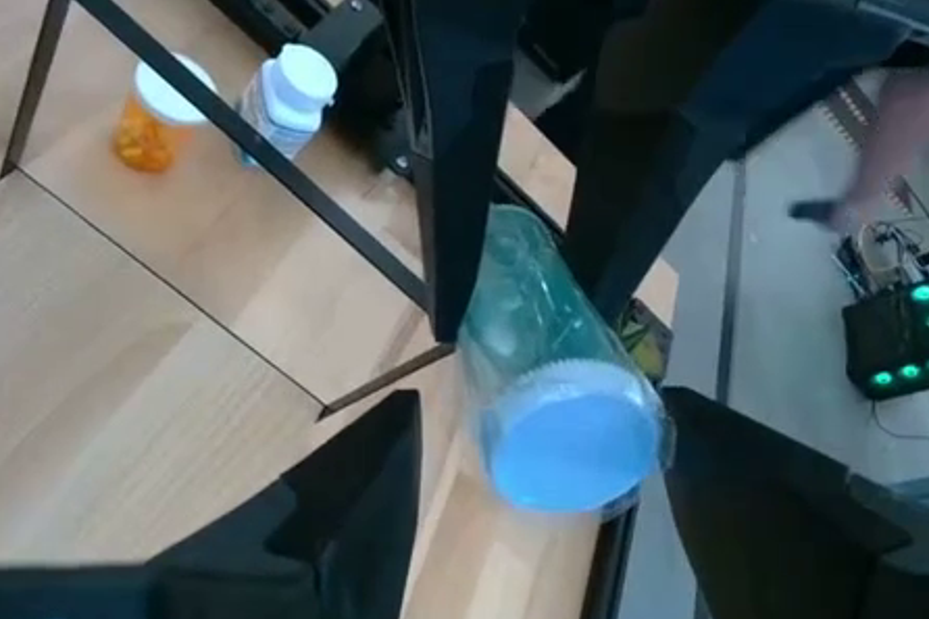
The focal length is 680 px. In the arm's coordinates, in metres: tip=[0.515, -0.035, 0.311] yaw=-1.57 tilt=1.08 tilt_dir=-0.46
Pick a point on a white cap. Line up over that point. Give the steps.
White cap: pixel (573, 438)
Where the gripper would land: (544, 427)
Error right in the image ~ 0.000 m
Error up in the image ~ -0.004 m
Image right, in the arm's axes = (cos(yaw), sin(yaw)) = (cos(-1.57), sin(-1.57)) = (0.001, -1.000)
Image up, in the arm's axes = (-sin(yaw), cos(yaw)) = (1.000, 0.001)
Move = error right * image right + error up * image up = 0.000 * (0.001, -1.000) + (-0.004) * (1.000, 0.001) = (-0.004, 0.000) m
Goal = tip + move = (0.515, -0.035) + (-0.004, 0.000) = (0.511, -0.035) m
Distance to move = sqrt((-0.004)**2 + 0.000**2) = 0.004 m
Lined up before moving (within 0.02 m)? 0.004 < 0.02, so yes
